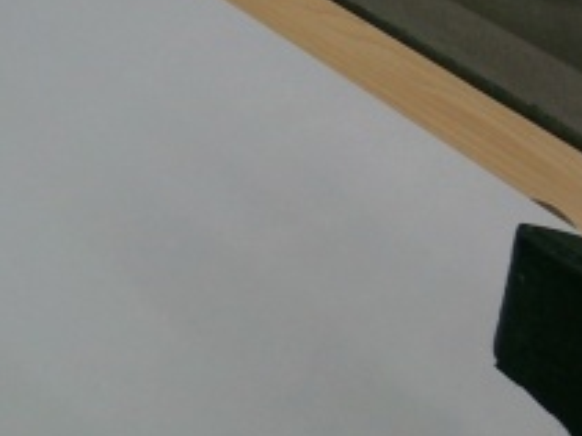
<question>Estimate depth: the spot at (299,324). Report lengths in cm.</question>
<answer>29.5</answer>
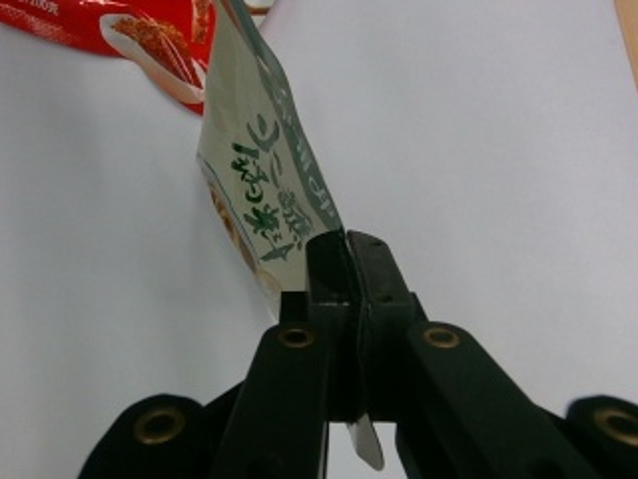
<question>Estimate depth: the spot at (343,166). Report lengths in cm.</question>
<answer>28.5</answer>
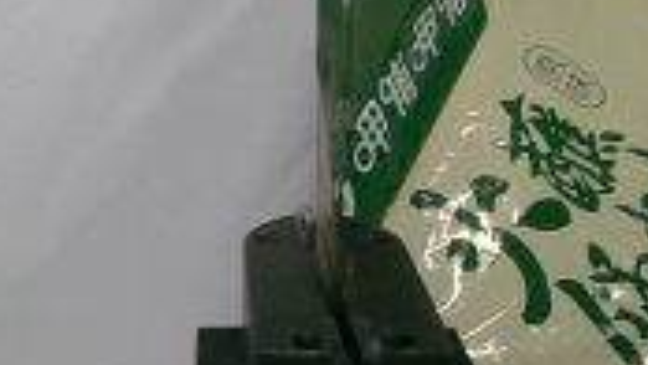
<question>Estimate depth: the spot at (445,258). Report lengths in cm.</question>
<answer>13.7</answer>
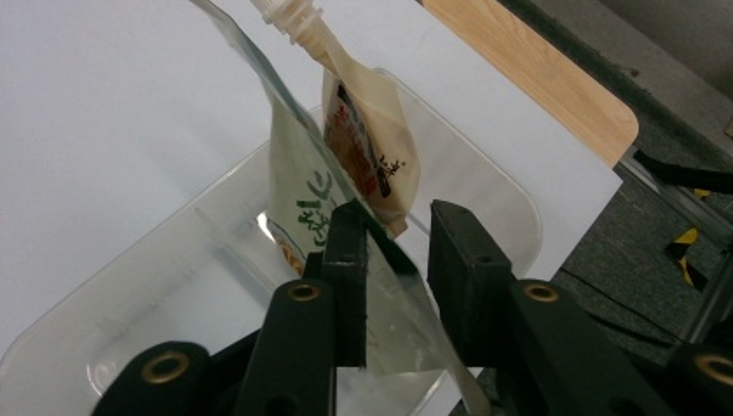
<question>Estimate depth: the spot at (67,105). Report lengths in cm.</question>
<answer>26.1</answer>
